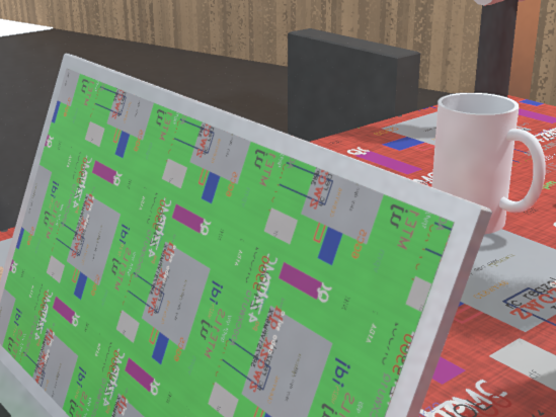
The distance between the camera and the mug at pixel <483, 153> comes out to 731 millimeters.
From the lens, point <539, 331> is about 610 millimeters away.
The camera's distance to point <438, 153> is greater than its distance to point <188, 333> by 338 millimeters.
Of point <17, 194> and point <547, 220>, the one with the larger depth is point <17, 194>.
Looking through the camera, point <87, 337> is about 485 millimeters away.
From where the picture was taken, point <449, 153> is about 744 millimeters away.
